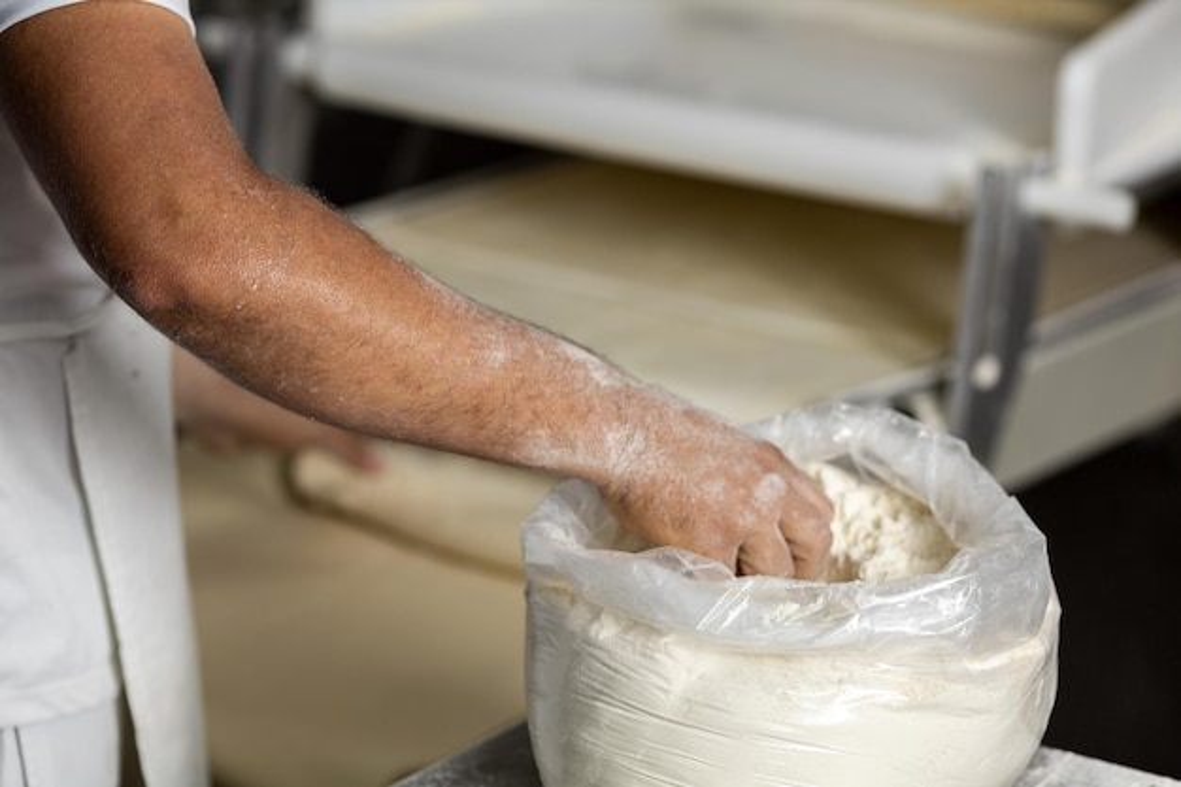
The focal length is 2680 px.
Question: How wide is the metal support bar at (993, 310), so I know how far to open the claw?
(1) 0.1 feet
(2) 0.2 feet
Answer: (2)

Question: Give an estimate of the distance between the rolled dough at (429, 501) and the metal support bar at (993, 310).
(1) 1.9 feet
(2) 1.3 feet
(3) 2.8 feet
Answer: (1)

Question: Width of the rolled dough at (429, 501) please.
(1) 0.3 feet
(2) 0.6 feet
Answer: (1)

